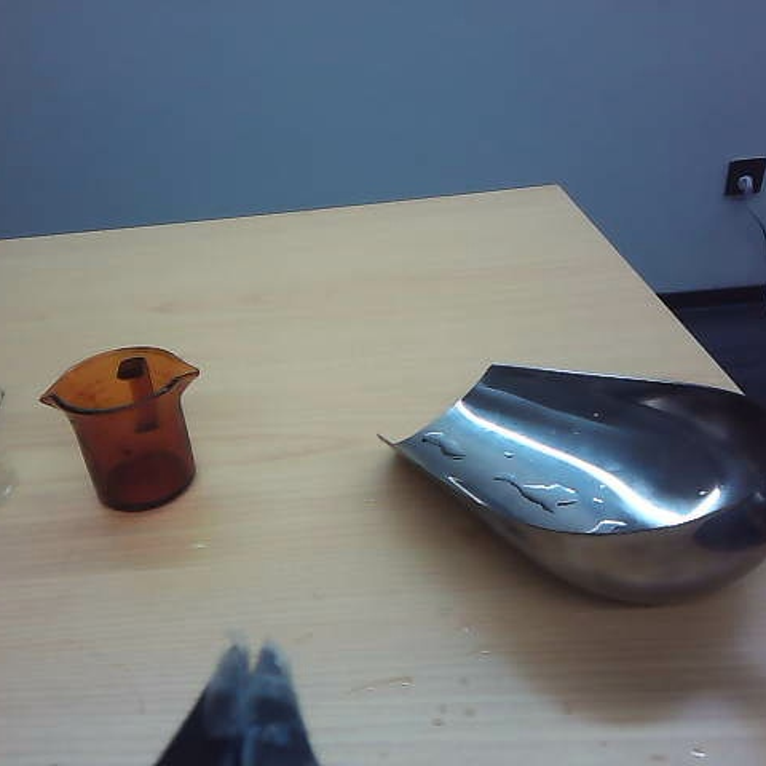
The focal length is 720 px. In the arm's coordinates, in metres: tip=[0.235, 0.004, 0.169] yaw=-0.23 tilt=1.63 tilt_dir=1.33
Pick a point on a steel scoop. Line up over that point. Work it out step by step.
Steel scoop: at (600, 481)
Spot straight below the gripper: below the image
Gap right in the image ~ 0.115 m
Gap up in the image ~ 0.198 m
Image right, in the arm's axes = (cos(yaw), sin(yaw)) = (cos(-0.23), sin(-0.23)) = (0.974, -0.228)
Image up, in the arm's axes = (-sin(yaw), cos(yaw)) = (0.228, 0.974)
Move = gap right * image right + gap up * image up = 0.115 * (0.974, -0.228) + 0.198 * (0.228, 0.974) = (0.157, 0.167) m
Target = tip + move = (0.235, 0.004) + (0.157, 0.167) = (0.392, 0.171) m
Distance to move = sqrt(0.157**2 + 0.167**2) = 0.229 m
Lined up before moving (within 0.02 m)? 0.229 >= 0.02, so no
